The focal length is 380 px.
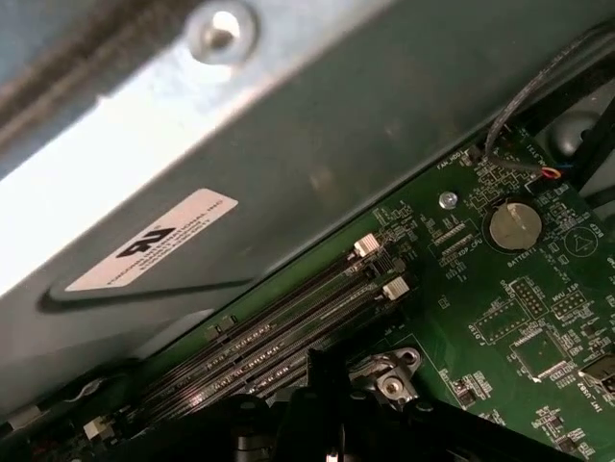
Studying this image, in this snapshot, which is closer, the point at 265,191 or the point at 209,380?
the point at 265,191

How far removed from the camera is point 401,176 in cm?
16.0

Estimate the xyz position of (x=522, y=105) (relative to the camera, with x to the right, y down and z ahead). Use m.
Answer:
(0.098, -0.060, 0.171)

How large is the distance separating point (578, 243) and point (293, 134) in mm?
149

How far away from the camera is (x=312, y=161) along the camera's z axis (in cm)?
8.0

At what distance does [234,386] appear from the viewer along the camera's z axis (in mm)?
178

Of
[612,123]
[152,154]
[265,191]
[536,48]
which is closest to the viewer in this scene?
[152,154]

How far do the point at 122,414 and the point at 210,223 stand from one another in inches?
5.99

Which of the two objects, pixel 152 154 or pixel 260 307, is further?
pixel 260 307

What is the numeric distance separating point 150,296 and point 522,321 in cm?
14.5

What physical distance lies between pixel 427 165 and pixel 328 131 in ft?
0.348

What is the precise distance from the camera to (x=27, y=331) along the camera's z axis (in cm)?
6.9

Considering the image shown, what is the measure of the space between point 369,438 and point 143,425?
0.143 m

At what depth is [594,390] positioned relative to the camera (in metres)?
0.152

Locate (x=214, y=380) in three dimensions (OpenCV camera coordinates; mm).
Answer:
(-43, 67, 180)

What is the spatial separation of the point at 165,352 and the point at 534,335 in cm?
16.8

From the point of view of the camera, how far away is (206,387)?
18.1cm

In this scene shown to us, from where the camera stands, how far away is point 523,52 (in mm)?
100

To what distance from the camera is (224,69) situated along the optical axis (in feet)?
0.152

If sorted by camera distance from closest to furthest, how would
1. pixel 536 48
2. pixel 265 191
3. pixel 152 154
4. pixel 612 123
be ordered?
1. pixel 152 154
2. pixel 265 191
3. pixel 536 48
4. pixel 612 123

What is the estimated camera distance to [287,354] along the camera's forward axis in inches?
6.82

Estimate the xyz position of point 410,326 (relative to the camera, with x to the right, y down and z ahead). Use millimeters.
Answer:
(46, 39, 166)

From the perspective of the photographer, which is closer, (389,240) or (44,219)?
(44,219)
